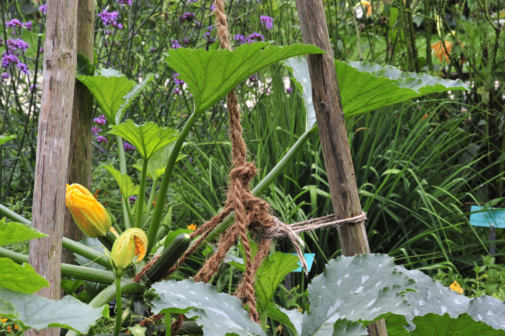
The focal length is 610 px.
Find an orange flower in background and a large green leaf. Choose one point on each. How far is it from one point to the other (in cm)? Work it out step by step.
Orange flower in background: pixel (87, 211), depth ≈ 105.4 cm
Large green leaf: pixel (368, 86), depth ≈ 103.1 cm
Gap in the image plane ≈ 52.5 cm
Depth gap = 105.4 - 103.1 = 2.3 cm
Total distance = √(gap in the image plane² + depth gap²) = √(52.5² + 2.3²) = 52.6 cm
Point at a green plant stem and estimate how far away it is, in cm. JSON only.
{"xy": [166, 183], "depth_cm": 106.3}
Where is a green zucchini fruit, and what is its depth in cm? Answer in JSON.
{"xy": [169, 258], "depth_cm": 101.1}
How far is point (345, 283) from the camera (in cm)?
95.1
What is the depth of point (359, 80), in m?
1.03
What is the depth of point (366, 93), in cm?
104.5
